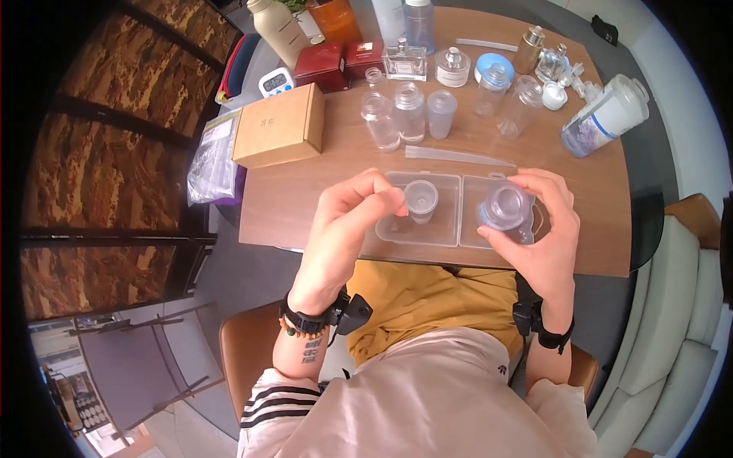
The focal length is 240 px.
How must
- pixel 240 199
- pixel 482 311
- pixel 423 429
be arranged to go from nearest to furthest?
1. pixel 423 429
2. pixel 240 199
3. pixel 482 311

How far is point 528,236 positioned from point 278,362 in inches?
16.46

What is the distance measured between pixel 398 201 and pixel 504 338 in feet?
1.438

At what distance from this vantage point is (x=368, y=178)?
208 mm

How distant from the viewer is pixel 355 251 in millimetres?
189

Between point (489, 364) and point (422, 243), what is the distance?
308 mm

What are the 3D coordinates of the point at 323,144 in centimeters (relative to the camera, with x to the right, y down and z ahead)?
(-9.2, -16.8, 33.9)

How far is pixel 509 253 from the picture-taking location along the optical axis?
21.9cm

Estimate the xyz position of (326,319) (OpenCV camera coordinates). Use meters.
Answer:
(-0.065, 0.082, 0.268)

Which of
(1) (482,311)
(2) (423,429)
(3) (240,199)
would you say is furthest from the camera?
(1) (482,311)

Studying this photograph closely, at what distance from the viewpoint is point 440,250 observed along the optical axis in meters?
0.311

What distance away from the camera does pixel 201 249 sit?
105.8 cm

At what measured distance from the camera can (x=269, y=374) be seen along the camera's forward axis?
320mm

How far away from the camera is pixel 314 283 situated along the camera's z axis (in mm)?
204

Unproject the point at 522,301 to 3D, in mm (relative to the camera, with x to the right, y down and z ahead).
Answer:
(199, 71, 282)

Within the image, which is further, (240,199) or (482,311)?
(482,311)

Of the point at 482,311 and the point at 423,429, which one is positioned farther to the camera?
the point at 482,311

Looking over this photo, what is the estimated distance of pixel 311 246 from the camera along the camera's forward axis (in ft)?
0.661

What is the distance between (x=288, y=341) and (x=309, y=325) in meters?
0.082

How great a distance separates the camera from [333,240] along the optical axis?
0.610 ft

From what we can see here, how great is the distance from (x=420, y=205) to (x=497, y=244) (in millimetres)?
93

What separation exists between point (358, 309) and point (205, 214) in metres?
1.239
